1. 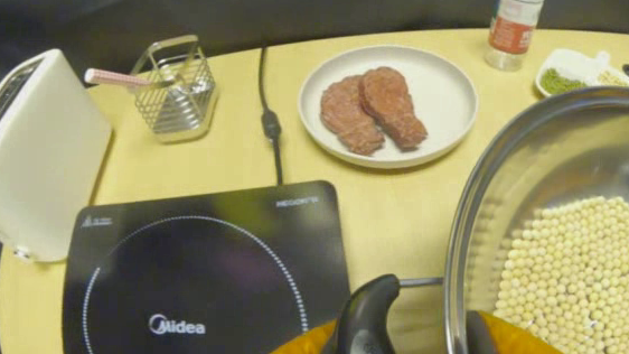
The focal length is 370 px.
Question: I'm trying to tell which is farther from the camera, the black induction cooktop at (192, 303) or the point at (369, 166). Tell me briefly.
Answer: Farther: the point at (369, 166)

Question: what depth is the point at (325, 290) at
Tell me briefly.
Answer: Estimated at 25.2 cm.

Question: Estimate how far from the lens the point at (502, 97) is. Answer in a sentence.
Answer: It's roughly 41.0 cm from the lens.

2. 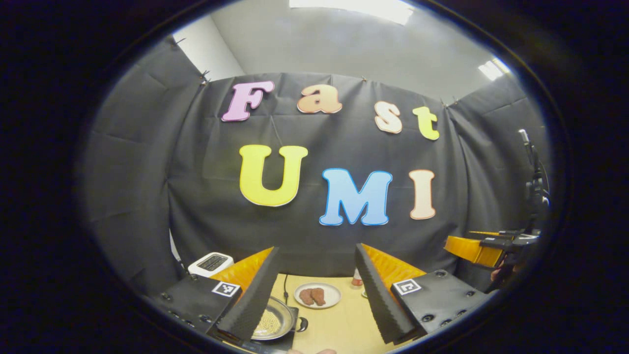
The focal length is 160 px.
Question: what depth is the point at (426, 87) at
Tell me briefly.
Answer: Roughly 144.9 cm.

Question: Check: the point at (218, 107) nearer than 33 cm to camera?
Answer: no

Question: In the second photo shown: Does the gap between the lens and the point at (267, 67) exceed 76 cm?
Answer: yes

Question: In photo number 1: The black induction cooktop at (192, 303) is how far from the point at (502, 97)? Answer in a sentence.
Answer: That's roughly 44.2 cm.

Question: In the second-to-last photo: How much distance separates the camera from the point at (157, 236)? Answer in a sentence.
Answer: The depth is 30.1 cm.

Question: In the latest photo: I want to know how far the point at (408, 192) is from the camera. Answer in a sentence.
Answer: It's about 73.7 cm away.

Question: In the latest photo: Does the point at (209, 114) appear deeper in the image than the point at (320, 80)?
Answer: no

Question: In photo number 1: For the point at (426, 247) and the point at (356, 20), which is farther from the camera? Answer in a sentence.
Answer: The more distant is the point at (356, 20).

